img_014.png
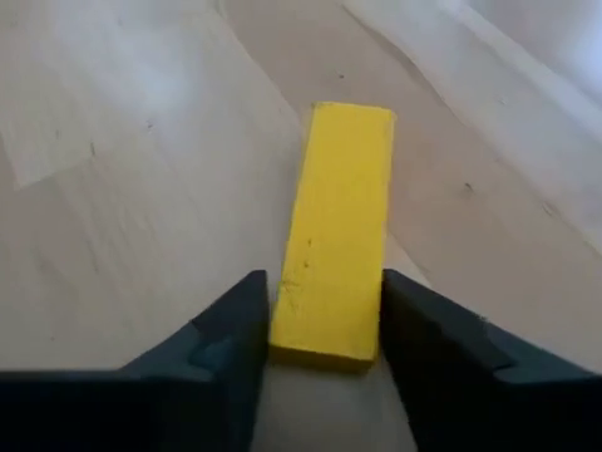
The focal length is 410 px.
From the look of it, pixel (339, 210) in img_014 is 0.105 m from the camera.
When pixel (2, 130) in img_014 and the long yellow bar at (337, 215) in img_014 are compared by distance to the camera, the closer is the long yellow bar at (337, 215) in img_014.
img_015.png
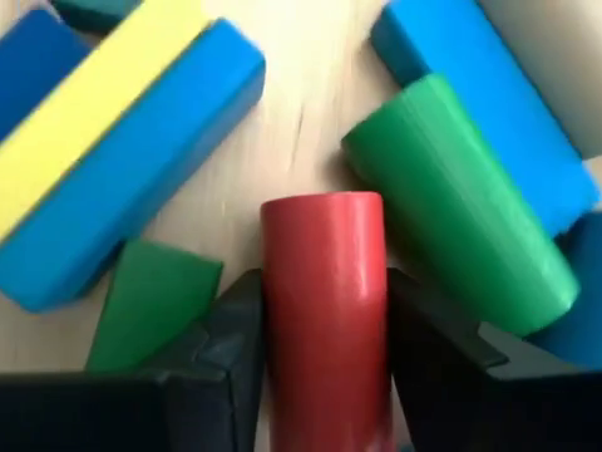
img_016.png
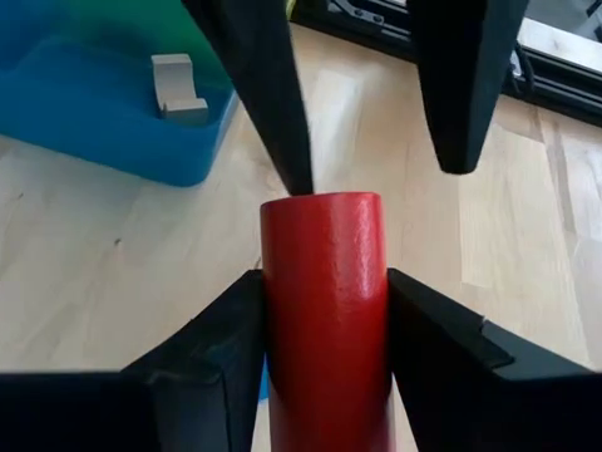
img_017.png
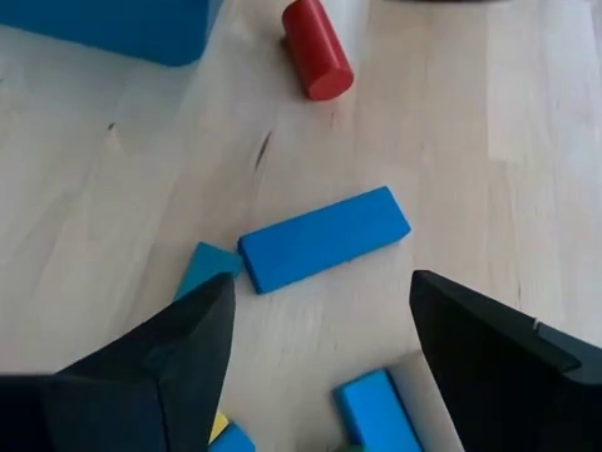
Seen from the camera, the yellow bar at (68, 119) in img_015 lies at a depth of 0.081 m.
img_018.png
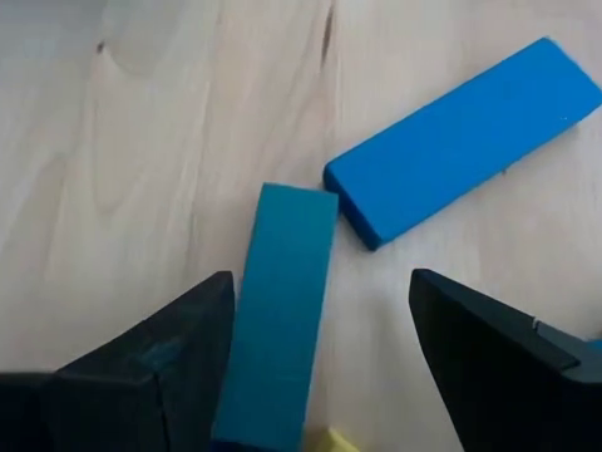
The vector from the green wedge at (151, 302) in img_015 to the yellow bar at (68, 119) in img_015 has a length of 0.043 m.
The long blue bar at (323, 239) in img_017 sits 0.216 m from the camera.
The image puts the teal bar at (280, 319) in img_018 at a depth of 0.115 m.
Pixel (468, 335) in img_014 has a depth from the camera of 0.070 m.
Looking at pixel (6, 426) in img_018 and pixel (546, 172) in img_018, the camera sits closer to pixel (6, 426) in img_018.
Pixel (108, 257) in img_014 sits 0.115 m from the camera.
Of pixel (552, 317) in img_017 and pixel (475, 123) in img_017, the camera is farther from pixel (475, 123) in img_017.
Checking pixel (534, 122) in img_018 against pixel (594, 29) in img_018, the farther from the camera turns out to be pixel (594, 29) in img_018.
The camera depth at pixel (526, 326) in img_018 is 0.074 m.
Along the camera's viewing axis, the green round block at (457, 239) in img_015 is 0.096 m out.
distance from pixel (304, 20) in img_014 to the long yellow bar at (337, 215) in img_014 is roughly 0.106 m
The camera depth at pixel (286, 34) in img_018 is 0.159 m.
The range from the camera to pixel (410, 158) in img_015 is 0.096 m.
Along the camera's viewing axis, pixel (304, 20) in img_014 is 0.170 m out.
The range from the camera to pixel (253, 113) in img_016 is 0.094 m.
